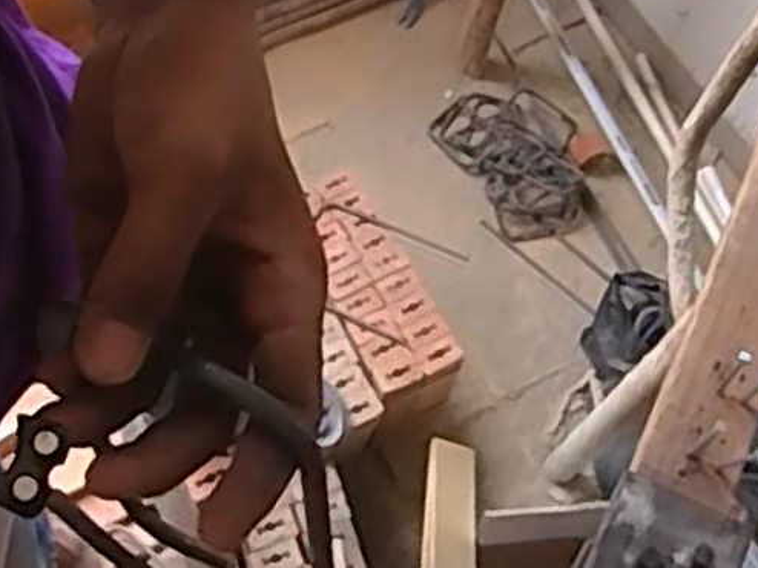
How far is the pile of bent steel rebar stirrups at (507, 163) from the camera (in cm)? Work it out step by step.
Opposite edges: (465, 93), (570, 231)
Real size ~ 31.0 cm
Apparent size = sqrt((570 - 465)**2 + (231 - 93)**2) = 173 px
Focal length ~ 1050 px
Depth = focal length * real size / apparent size = 1050 * 31.0 / 173 = 188.2 cm
